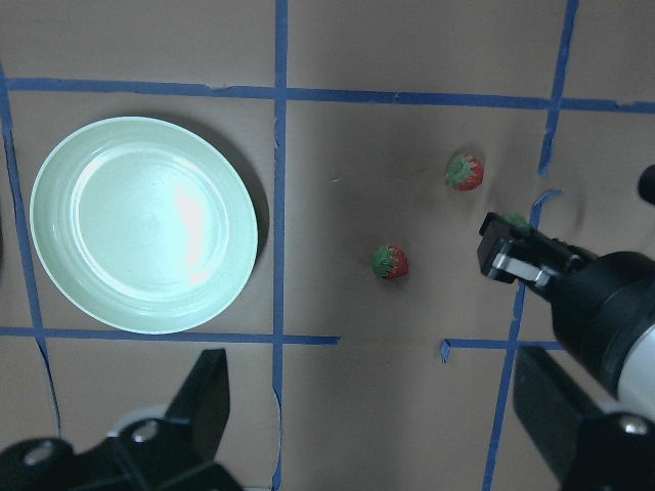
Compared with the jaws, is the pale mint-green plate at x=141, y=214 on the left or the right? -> Pretty sure it's left.
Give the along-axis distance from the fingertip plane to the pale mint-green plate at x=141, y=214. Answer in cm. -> Estimated 27.8 cm.
